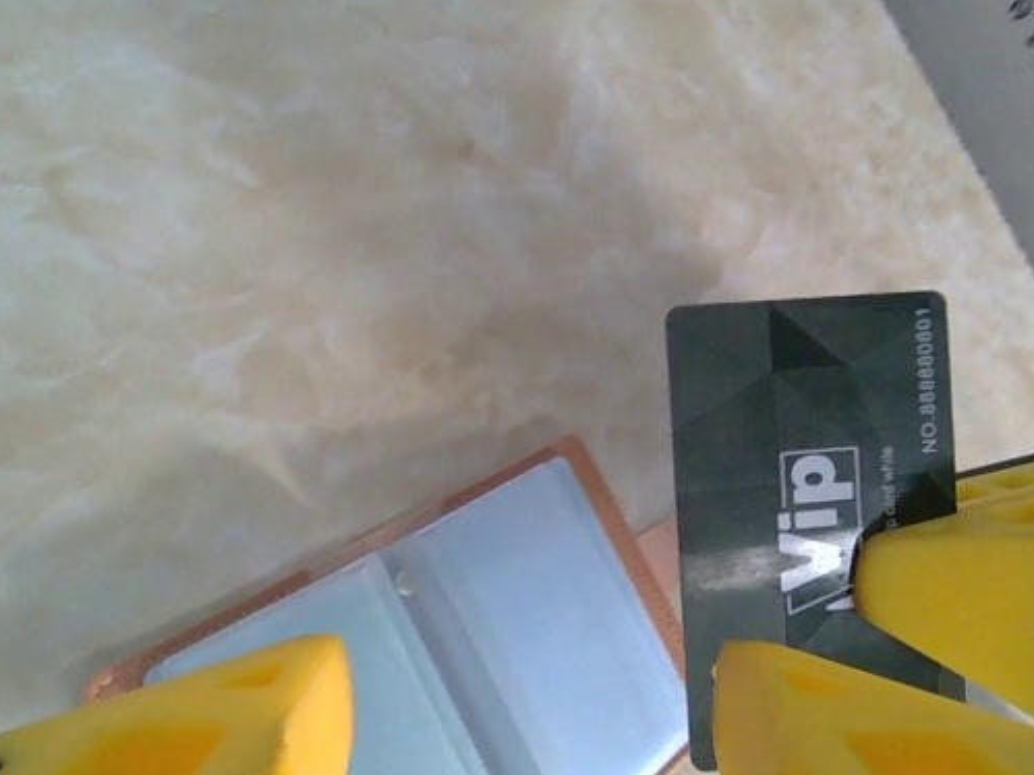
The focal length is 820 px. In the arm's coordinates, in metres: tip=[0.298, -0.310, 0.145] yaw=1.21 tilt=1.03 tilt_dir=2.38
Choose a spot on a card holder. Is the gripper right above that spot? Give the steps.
Card holder: pixel (506, 624)
Spot straight below the gripper: (237, 727)
Offset right in the image ≈ 0.067 m
Offset up in the image ≈ 0.029 m
Image right, in the arm's axes = (cos(yaw), sin(yaw)) = (cos(1.21), sin(1.21)) = (0.353, 0.936)
Image up, in the arm's axes = (-sin(yaw), cos(yaw)) = (-0.936, 0.353)
Move = offset right * image right + offset up * image up = 0.067 * (0.353, 0.936) + 0.029 * (-0.936, 0.353) = (-0.003, 0.073) m
New position = tip + move = (0.298, -0.310) + (-0.003, 0.073) = (0.295, -0.237) m
Distance to move = sqrt((-0.003)^2 + 0.073^2) = 0.073 m
Lined up (within 0.02 m)? 0.073 >= 0.02, so no
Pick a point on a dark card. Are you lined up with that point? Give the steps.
Dark card: pixel (811, 405)
Spot straight below the gripper: (237, 727)
Offset right in the image ≈ 0.062 m
Offset up in the image ≈ 0.051 m
Image right, in the arm's axes = (cos(yaw), sin(yaw)) = (cos(1.21), sin(1.21)) = (0.353, 0.936)
Image up, in the arm's axes = (-sin(yaw), cos(yaw)) = (-0.936, 0.353)
Move = offset right * image right + offset up * image up = 0.062 * (0.353, 0.936) + 0.051 * (-0.936, 0.353) = (-0.026, 0.076) m
New position = tip + move = (0.298, -0.310) + (-0.026, 0.076) = (0.272, -0.234) m
Distance to move = sqrt((-0.026)^2 + 0.076^2) = 0.080 m
Lined up (within 0.02 m)? 0.080 >= 0.02, so no
